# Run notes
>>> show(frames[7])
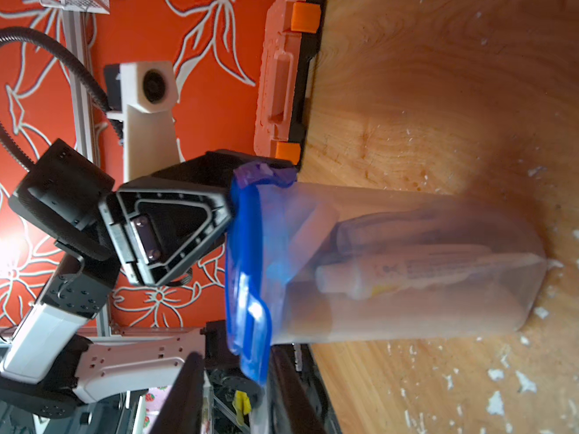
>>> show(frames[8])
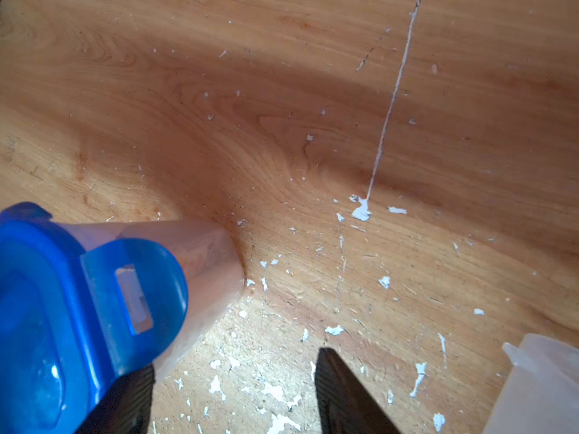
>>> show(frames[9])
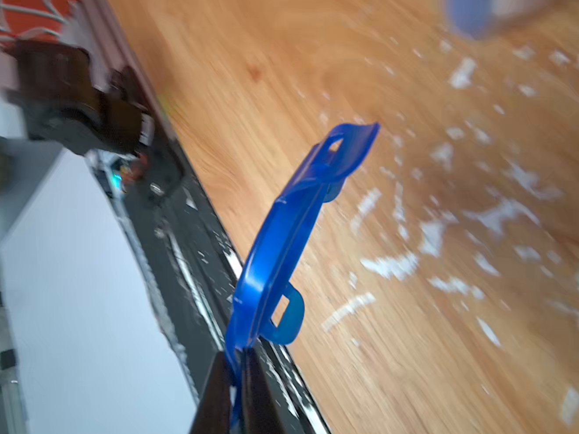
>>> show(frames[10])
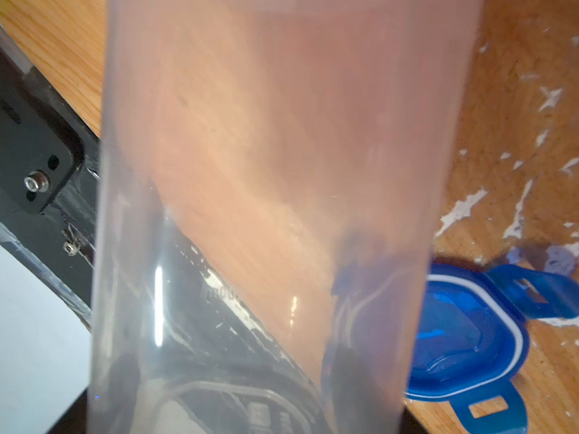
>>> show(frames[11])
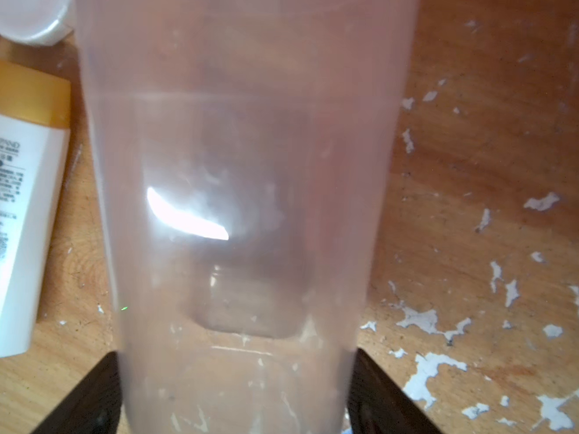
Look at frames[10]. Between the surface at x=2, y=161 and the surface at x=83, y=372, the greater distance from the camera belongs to the surface at x=83, y=372.
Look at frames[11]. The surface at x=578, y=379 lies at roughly 5.9 inches from the camera.
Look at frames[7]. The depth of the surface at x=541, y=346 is 6.6 inches.
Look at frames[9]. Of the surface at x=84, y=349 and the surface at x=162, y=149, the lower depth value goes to the surface at x=162, y=149.
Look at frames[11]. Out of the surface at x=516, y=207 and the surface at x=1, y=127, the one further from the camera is the surface at x=516, y=207.
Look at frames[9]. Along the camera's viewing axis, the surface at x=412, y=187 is 9.5 inches out.
